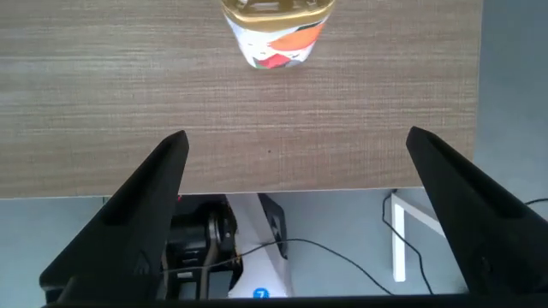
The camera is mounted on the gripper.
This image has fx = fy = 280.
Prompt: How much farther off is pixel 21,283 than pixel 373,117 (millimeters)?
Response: 754

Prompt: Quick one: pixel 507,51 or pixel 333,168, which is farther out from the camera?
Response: pixel 507,51

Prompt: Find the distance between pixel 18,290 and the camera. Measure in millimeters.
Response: 1033

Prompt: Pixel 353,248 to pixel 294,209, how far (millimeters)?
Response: 270

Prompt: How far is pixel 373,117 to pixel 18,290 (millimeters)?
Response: 1406

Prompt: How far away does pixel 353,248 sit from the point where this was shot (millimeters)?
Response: 1050

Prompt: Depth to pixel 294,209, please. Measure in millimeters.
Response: 1038

